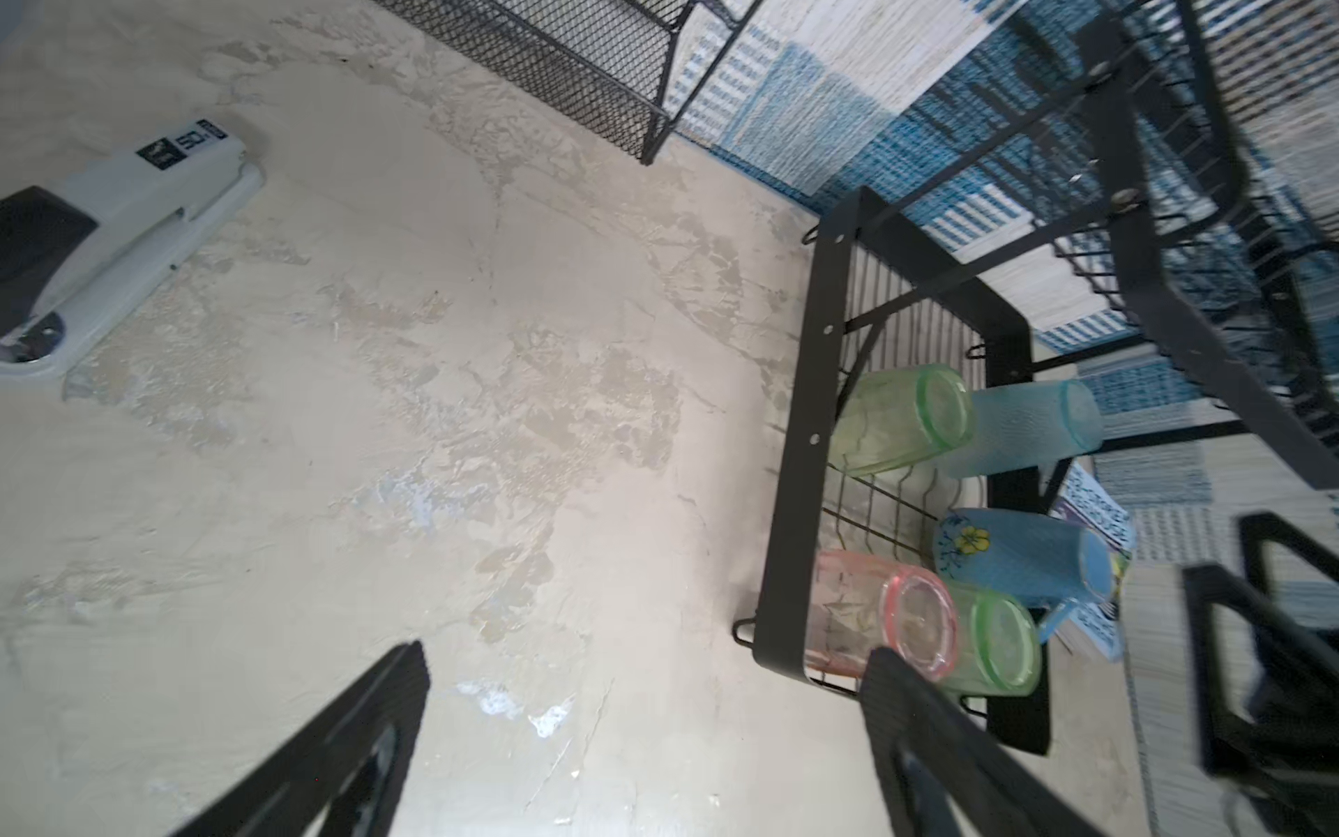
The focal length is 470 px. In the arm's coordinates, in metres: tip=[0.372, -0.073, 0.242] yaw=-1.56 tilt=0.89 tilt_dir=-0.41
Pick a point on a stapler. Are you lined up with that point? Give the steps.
Stapler: pixel (122, 238)
Spot straight below the gripper: (479, 606)
Gap right in the image ~ -0.188 m
Gap up in the image ~ 0.161 m
Image right, in the arm's axes = (cos(yaw), sin(yaw)) = (cos(-1.56), sin(-1.56)) = (0.011, -1.000)
Image up, in the arm's axes = (-sin(yaw), cos(yaw)) = (1.000, 0.011)
Move = gap right * image right + gap up * image up = -0.188 * (0.011, -1.000) + 0.161 * (1.000, 0.011) = (0.159, 0.190) m
Goal = tip + move = (0.372, -0.073) + (0.159, 0.190) = (0.531, 0.117) m
Length of the move = sqrt(0.159**2 + 0.190**2) = 0.248 m
Lined up (within 0.02 m)? 0.248 >= 0.02, so no
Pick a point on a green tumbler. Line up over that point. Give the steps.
Green tumbler: pixel (897, 421)
Spot straight below the gripper: (479, 606)
Gap right in the image ~ 0.277 m
Gap up in the image ~ 0.120 m
Image right, in the arm's axes = (cos(yaw), sin(yaw)) = (cos(-1.56), sin(-1.56)) = (0.011, -1.000)
Image up, in the arm's axes = (-sin(yaw), cos(yaw)) = (1.000, 0.011)
Move = gap right * image right + gap up * image up = 0.277 * (0.011, -1.000) + 0.120 * (1.000, 0.011) = (0.123, -0.276) m
Goal = tip + move = (0.372, -0.073) + (0.123, -0.276) = (0.495, -0.349) m
Length of the move = sqrt(0.123**2 + (-0.276)**2) = 0.302 m
Lined up already (within 0.02 m)? 0.302 >= 0.02, so no
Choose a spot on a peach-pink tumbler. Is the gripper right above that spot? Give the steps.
Peach-pink tumbler: pixel (883, 623)
Spot straight below the gripper: (479, 606)
Gap right in the image ~ 0.217 m
Gap up in the image ~ -0.010 m
Image right, in the arm's axes = (cos(yaw), sin(yaw)) = (cos(-1.56), sin(-1.56)) = (0.011, -1.000)
Image up, in the arm's axes = (-sin(yaw), cos(yaw)) = (1.000, 0.011)
Move = gap right * image right + gap up * image up = 0.217 * (0.011, -1.000) + (-0.010) * (1.000, 0.011) = (-0.008, -0.217) m
Goal = tip + move = (0.372, -0.073) + (-0.008, -0.217) = (0.364, -0.290) m
Length of the move = sqrt((-0.008)**2 + (-0.217)**2) = 0.217 m
Lined up (within 0.02 m)? 0.217 >= 0.02, so no
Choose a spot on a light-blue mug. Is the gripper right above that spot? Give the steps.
Light-blue mug: pixel (1022, 553)
Spot straight below the gripper: (479, 606)
Gap right in the image ~ 0.414 m
Gap up in the image ~ 0.032 m
Image right, in the arm's axes = (cos(yaw), sin(yaw)) = (cos(-1.56), sin(-1.56)) = (0.011, -1.000)
Image up, in the arm's axes = (-sin(yaw), cos(yaw)) = (1.000, 0.011)
Move = gap right * image right + gap up * image up = 0.414 * (0.011, -1.000) + 0.032 * (1.000, 0.011) = (0.037, -0.414) m
Goal = tip + move = (0.372, -0.073) + (0.037, -0.414) = (0.409, -0.487) m
Length of the move = sqrt(0.037**2 + (-0.414)**2) = 0.416 m
Lined up (within 0.02 m)? 0.416 >= 0.02, so no
